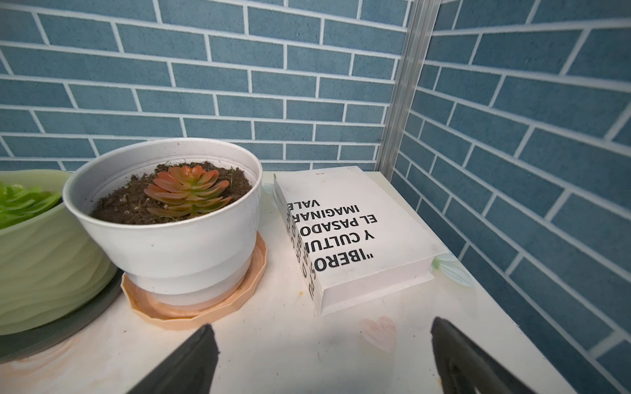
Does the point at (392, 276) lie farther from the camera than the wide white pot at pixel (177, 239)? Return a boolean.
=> True
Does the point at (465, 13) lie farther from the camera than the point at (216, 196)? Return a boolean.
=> True
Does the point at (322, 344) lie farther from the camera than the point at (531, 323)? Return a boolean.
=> False
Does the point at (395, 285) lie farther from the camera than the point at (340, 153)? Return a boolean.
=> False
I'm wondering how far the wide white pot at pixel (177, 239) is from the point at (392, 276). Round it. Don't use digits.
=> Twenty-one centimetres
